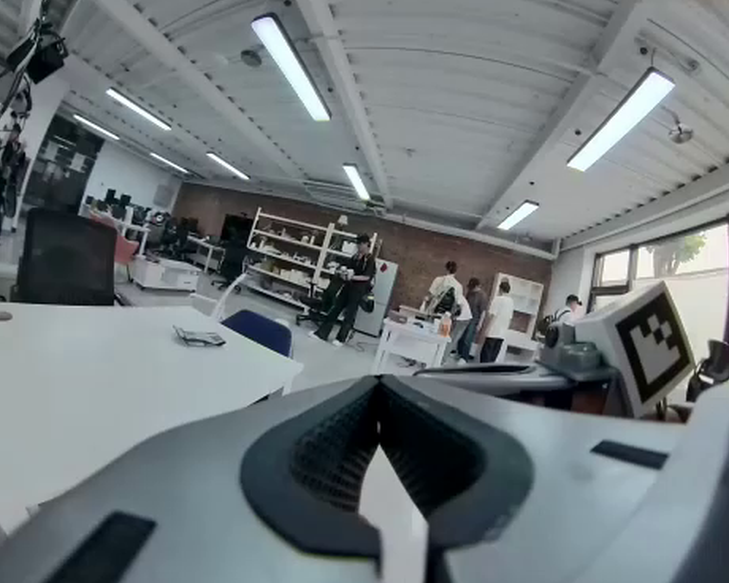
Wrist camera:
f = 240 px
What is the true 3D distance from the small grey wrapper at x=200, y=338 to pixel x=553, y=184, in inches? 148.6 in.
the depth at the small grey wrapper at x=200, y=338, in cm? 66.8 cm.
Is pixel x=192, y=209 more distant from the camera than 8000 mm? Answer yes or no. No.
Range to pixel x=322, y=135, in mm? 2982 mm.
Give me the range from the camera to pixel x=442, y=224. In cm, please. 458.8 cm.
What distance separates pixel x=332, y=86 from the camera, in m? 1.929 m.
